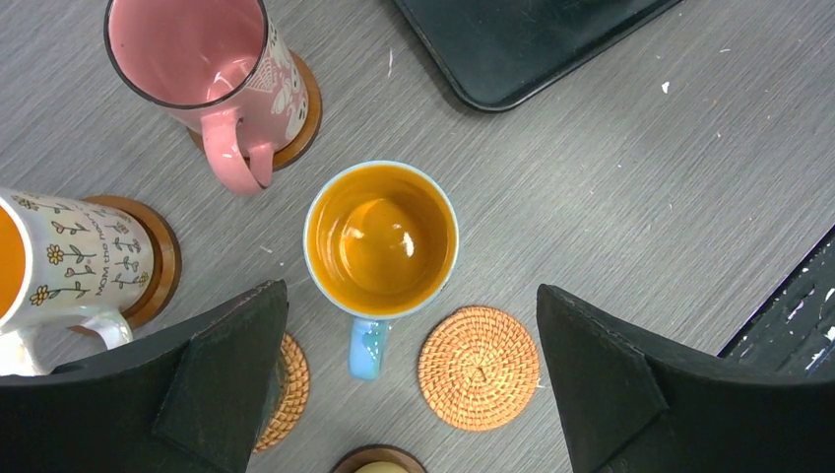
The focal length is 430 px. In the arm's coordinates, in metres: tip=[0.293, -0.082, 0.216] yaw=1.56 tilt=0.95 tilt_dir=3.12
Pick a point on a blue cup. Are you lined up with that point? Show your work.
Blue cup: at (381, 222)
Where the gripper would land, going straight down: (407, 281)
Error right in the picture ≈ -0.021 m
Error up in the picture ≈ 0.047 m
Picture right, in the arm's axes = (cos(yaw), sin(yaw)) = (cos(1.56), sin(1.56)) = (0.011, 1.000)
Picture up, in the arm's axes = (-sin(yaw), cos(yaw)) = (-1.000, 0.011)
Move = error right * picture right + error up * picture up = -0.021 * (0.011, 1.000) + 0.047 * (-1.000, 0.011) = (-0.047, -0.020) m
Target = tip + move = (0.293, -0.082) + (-0.047, -0.020) = (0.246, -0.102) m
Length of the move = sqrt((-0.047)^2 + (-0.020)^2) = 0.051 m
Lined up (within 0.02 m)? 0.051 >= 0.02, so no
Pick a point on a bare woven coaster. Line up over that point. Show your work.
Bare woven coaster: at (480, 359)
Where the gripper would land, going straight down: (407, 281)
Error right in the picture ≈ 0.060 m
Error up in the picture ≈ -0.062 m
Picture right, in the arm's axes = (cos(yaw), sin(yaw)) = (cos(1.56), sin(1.56)) = (0.011, 1.000)
Picture up, in the arm's axes = (-sin(yaw), cos(yaw)) = (-1.000, 0.011)
Move = error right * picture right + error up * picture up = 0.060 * (0.011, 1.000) + (-0.062) * (-1.000, 0.011) = (0.063, 0.059) m
Target = tip + move = (0.293, -0.082) + (0.063, 0.059) = (0.356, -0.023) m
Length of the move = sqrt(0.063^2 + 0.059^2) = 0.086 m
Lined up to begin with (within 0.02 m)? 0.086 >= 0.02, so no
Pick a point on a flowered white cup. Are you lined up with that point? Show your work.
Flowered white cup: at (77, 256)
Where the gripper would land, going straight down: (407, 281)
Error right in the picture ≈ -0.193 m
Error up in the picture ≈ 0.015 m
Picture right, in the arm's axes = (cos(yaw), sin(yaw)) = (cos(1.56), sin(1.56)) = (0.011, 1.000)
Picture up, in the arm's axes = (-sin(yaw), cos(yaw)) = (-1.000, 0.011)
Move = error right * picture right + error up * picture up = -0.193 * (0.011, 1.000) + 0.015 * (-1.000, 0.011) = (-0.017, -0.193) m
Target = tip + move = (0.293, -0.082) + (-0.017, -0.193) = (0.276, -0.275) m
Length of the move = sqrt((-0.017)^2 + (-0.193)^2) = 0.194 m
Lined up (within 0.02 m)? 0.194 >= 0.02, so no
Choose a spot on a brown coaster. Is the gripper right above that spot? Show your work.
Brown coaster: at (296, 386)
Where the gripper would land, going straight down: (407, 281)
Error right in the picture ≈ -0.087 m
Error up in the picture ≈ -0.084 m
Picture right, in the arm's axes = (cos(yaw), sin(yaw)) = (cos(1.56), sin(1.56)) = (0.011, 1.000)
Picture up, in the arm's axes = (-sin(yaw), cos(yaw)) = (-1.000, 0.011)
Move = error right * picture right + error up * picture up = -0.087 * (0.011, 1.000) + (-0.084) * (-1.000, 0.011) = (0.083, -0.088) m
Target = tip + move = (0.293, -0.082) + (0.083, -0.088) = (0.376, -0.170) m
Length of the move = sqrt(0.083^2 + (-0.088)^2) = 0.121 m
Lined up (within 0.02 m)? 0.121 >= 0.02, so no
